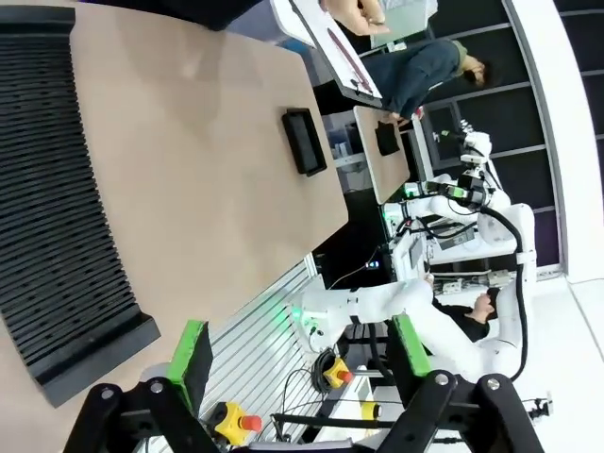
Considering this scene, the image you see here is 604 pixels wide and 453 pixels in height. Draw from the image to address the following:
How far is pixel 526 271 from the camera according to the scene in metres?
0.817

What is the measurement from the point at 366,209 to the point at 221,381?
173.8cm

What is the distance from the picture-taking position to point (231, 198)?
0.654m

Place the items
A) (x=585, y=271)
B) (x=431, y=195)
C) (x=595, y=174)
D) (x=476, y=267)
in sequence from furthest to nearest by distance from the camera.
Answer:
(x=476, y=267)
(x=585, y=271)
(x=595, y=174)
(x=431, y=195)

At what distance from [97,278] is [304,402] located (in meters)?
0.853

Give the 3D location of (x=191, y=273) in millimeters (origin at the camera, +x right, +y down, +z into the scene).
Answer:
(-180, 68, 536)

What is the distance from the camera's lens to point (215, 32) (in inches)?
26.46

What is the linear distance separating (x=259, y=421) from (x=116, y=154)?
0.603 meters

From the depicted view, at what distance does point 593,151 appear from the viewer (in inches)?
122.97

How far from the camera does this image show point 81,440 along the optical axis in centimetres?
7.3

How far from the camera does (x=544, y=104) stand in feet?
11.063

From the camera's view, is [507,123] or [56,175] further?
[507,123]

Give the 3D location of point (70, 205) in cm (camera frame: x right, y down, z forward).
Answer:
(-28.0, -3.2, 34.8)

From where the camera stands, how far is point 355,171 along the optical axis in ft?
8.663

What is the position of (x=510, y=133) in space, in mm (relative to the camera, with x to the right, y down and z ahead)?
(2828, -1330, 3918)

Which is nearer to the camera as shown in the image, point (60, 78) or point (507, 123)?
point (60, 78)

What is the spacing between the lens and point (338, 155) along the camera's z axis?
2282 millimetres

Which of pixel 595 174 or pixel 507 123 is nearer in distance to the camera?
pixel 595 174

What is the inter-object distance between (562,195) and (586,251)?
871 mm

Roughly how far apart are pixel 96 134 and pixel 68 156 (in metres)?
0.075

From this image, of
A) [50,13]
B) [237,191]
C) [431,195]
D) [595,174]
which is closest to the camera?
[50,13]

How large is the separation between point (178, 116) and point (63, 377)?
45.7 centimetres

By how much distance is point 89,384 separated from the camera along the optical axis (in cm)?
30.4
